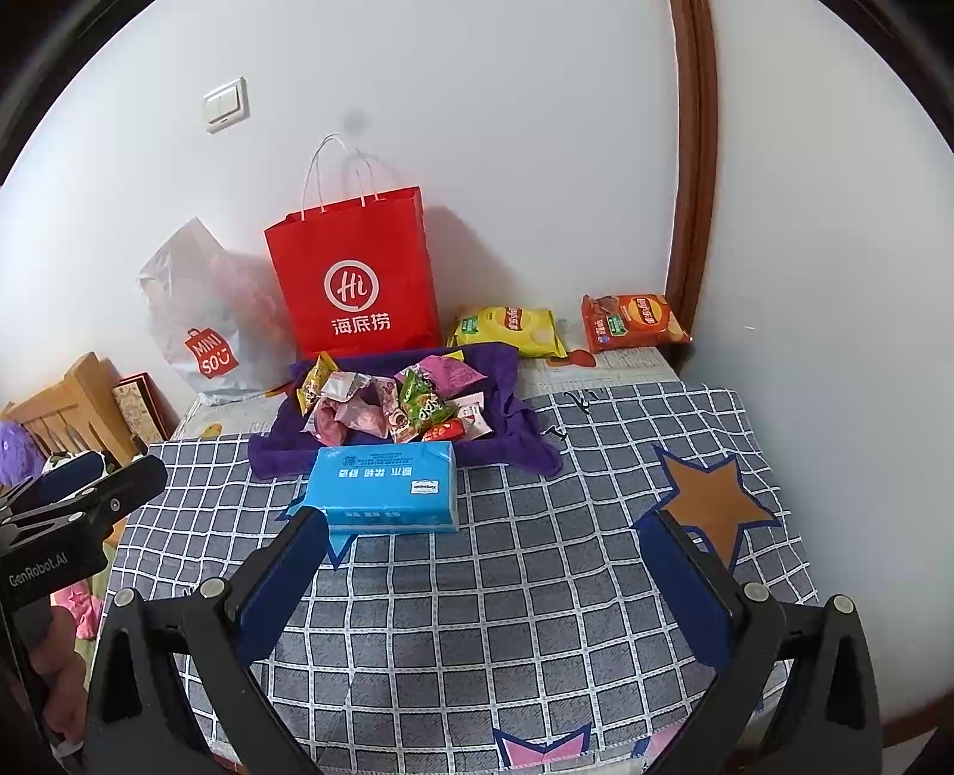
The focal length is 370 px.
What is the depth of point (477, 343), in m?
0.57
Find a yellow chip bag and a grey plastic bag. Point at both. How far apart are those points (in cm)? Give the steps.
Yellow chip bag: at (507, 328), depth ≈ 59.7 cm
Grey plastic bag: at (197, 316), depth ≈ 43.0 cm
Offset in the image plane ≈ 48.4 cm
Depth offset = 59.7 - 43.0 = 16.7 cm
Straight-line distance = √(offset in the image plane² + depth offset²) = √(48.4² + 16.7²) = 51.2 cm
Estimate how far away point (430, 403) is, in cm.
45.3
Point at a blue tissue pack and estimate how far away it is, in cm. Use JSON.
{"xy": [388, 492], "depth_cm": 34.2}
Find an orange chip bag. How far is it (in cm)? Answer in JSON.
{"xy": [632, 322], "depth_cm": 60.5}
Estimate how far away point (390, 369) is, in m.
0.57
